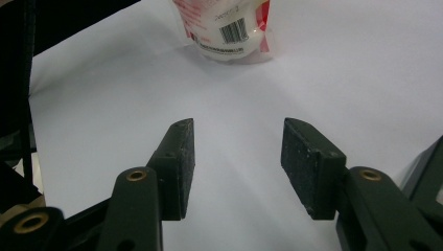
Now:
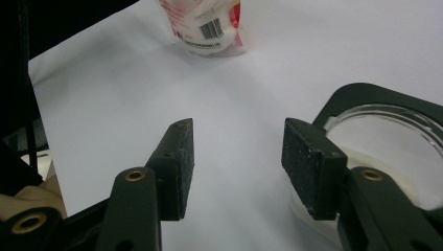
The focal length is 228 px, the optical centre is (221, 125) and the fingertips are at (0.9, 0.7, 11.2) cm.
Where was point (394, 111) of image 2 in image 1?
out of view
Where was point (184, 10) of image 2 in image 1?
[202, 8]
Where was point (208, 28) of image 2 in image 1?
[230, 30]
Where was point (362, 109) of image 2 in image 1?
out of view
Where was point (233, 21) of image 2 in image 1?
[260, 22]
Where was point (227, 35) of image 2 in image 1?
[252, 38]
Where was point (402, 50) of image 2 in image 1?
out of view
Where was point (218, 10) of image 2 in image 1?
[244, 9]
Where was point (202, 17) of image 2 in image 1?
[223, 16]
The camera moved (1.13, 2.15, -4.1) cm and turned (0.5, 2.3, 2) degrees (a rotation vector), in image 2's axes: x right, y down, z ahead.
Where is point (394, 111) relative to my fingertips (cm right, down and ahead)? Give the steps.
In image 1: out of view, so can't triangulate
Depth by eye ≈ 12.2 cm
Right of the camera ≈ 9.4 cm
Down from the camera ≈ -0.7 cm
Offset = (right, down, depth) - fingertips = (9.4, -0.7, 12.2) - (0.9, 0.7, 11.2) = (8.5, -1.4, 1.0) cm
Is that point where the fingertips would close? no
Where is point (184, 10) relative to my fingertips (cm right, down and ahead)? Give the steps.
In image 1: (202, 8)
Lens distortion: small
With the camera's turn undone = (202, 8) rotated by (-0.5, -2.3, -2) degrees = (189, 11)
Parallax in x = 189 - 184 = 5 px, too small to triangulate
Depth by eye ≈ 24.4 cm
Right of the camera = (x - centre x) × depth / focal length = (184 - 221) × 24.4 / 228 = -4.0 cm
Down from the camera = (y - centre y) × depth / focal length = (10 - 125) × 24.4 / 228 = -12.3 cm
Offset = (right, down, depth) - fingertips = (-4.0, -12.3, 24.4) - (0.9, 0.7, 11.2) = (-4.9, -13.0, 13.2) cm
Is that point where the fingertips would close? no
